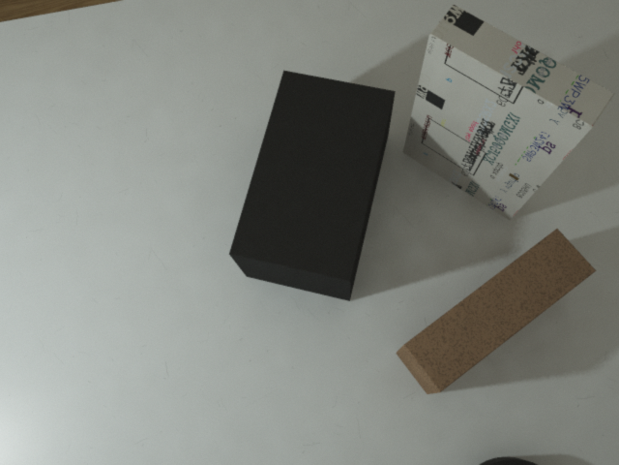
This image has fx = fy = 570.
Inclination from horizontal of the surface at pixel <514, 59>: 0°
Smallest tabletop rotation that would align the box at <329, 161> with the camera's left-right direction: 76°
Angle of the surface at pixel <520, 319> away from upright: 90°
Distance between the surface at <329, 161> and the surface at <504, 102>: 0.150 metres
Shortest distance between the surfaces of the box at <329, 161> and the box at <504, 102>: 0.018 metres
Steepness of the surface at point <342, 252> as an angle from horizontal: 0°
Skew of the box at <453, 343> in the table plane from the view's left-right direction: 36°
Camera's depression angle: 73°
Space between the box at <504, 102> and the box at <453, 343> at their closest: 0.035 metres
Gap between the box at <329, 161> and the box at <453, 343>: 0.063 metres
